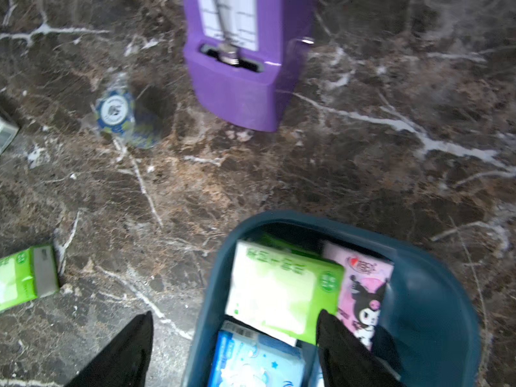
With the gripper opened to 50 mm, will the green tissue packet at (285, 286) fit between the fingers? Return a boolean. false
Please give distance of the green tissue packet at (285, 286) from the dark teal plastic storage box at (429, 320). In millimeters, please. 103 mm
I'd like the distance from the camera to the dark teal plastic storage box. In millimeters, please. 149 mm
